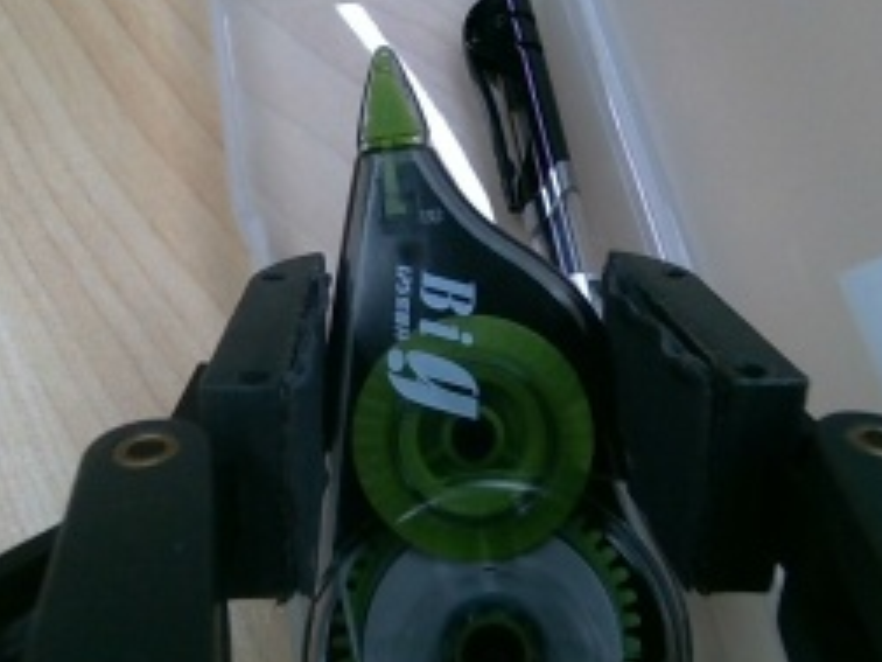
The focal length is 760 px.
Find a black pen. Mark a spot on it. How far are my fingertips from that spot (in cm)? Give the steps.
Where the fingertips would meet: pixel (461, 303), depth ≈ 11.2 cm
Black pen: pixel (502, 40), depth ≈ 15.8 cm
Forward = object depth − fingertip depth = 15.8 − 11.2 = 4.6 cm
Right of the fingertips ≈ 1.2 cm
Down from the fingertips ≈ -5.2 cm
Distance = √(forward² + right² + down²) = √(4.6² + 1.2² + (-5.2)²) = 7.0 cm
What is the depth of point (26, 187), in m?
0.148
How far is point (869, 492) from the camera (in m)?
0.060
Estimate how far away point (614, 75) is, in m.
0.169
